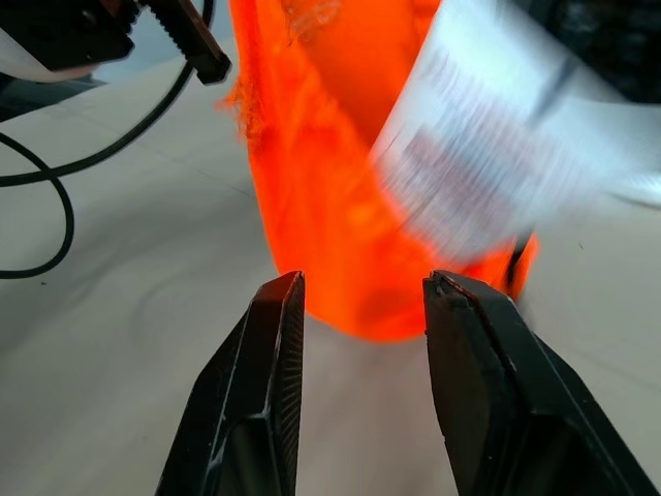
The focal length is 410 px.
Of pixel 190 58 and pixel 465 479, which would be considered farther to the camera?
pixel 190 58

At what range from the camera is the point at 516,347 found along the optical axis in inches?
2.48

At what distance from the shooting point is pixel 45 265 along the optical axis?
0.974ft

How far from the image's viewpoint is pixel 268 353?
0.066 metres

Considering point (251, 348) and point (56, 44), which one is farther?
point (56, 44)

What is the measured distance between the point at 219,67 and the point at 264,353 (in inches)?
5.02

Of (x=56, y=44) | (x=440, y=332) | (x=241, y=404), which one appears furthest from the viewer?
(x=56, y=44)

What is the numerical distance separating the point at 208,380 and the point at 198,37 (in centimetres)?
13.3

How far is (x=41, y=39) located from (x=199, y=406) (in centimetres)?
12.5

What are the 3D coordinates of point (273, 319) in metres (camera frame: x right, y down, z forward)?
(-0.009, 0.013, 0.072)

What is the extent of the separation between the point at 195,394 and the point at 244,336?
0.012 m

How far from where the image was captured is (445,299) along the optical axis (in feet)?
0.260

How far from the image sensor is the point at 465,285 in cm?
8.1

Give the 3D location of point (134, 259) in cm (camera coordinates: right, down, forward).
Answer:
(-14.3, 1.0, 30.3)

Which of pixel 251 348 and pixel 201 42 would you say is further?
pixel 201 42

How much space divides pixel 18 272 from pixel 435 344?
1.059 feet

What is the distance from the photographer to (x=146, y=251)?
0.309m

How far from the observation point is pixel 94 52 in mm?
127

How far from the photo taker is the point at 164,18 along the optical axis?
0.144 m

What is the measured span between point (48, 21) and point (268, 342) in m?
0.119

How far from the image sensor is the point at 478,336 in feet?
0.220

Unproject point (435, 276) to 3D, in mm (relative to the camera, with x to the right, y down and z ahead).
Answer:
(25, 7, 93)

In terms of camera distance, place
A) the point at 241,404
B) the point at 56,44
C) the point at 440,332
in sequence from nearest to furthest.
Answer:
the point at 241,404
the point at 440,332
the point at 56,44
